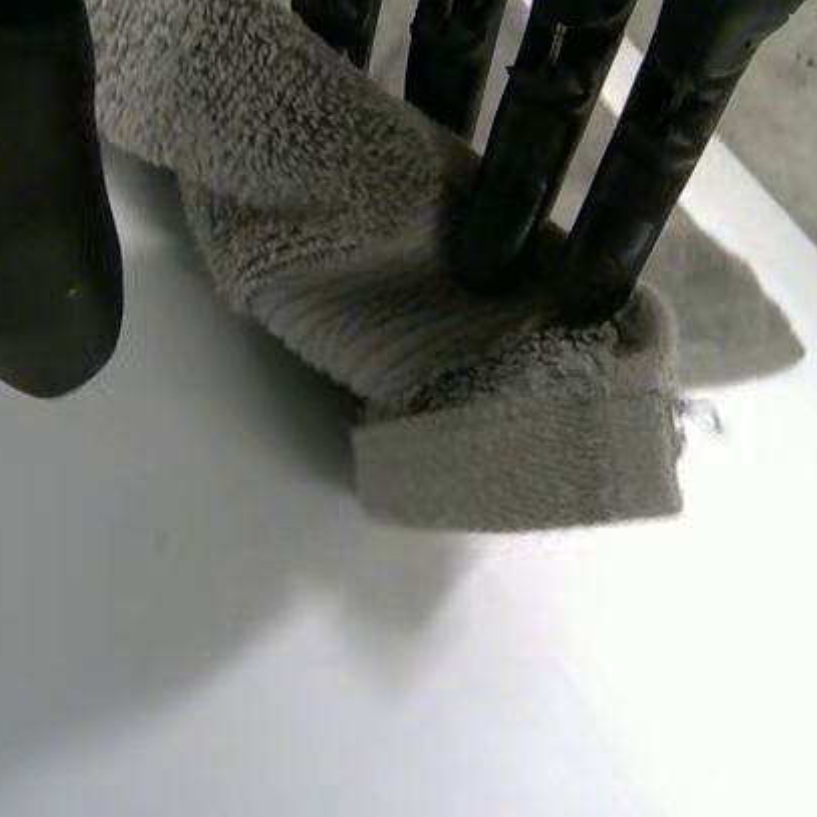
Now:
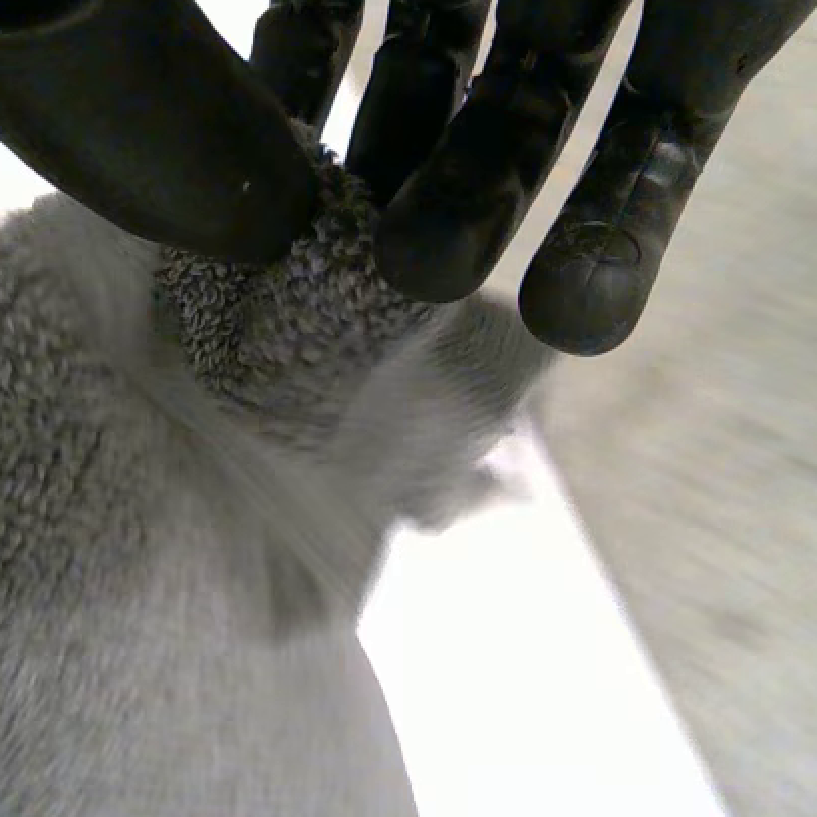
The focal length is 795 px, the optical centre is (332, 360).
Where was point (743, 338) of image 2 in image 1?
out of view
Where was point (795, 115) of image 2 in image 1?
out of view
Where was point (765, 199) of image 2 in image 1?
out of view
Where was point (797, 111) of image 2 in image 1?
out of view
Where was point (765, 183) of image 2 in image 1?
out of view
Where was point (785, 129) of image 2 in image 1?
out of view
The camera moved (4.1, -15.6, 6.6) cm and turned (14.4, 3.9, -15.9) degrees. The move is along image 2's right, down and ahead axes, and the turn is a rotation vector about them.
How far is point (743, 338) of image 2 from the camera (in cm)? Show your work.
Same point in image 1: out of view, so can't triangulate
Estimated depth ≈ 57.2 cm
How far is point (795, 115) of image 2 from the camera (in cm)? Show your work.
Same point in image 1: out of view, so can't triangulate
Estimated depth ≈ 56.6 cm
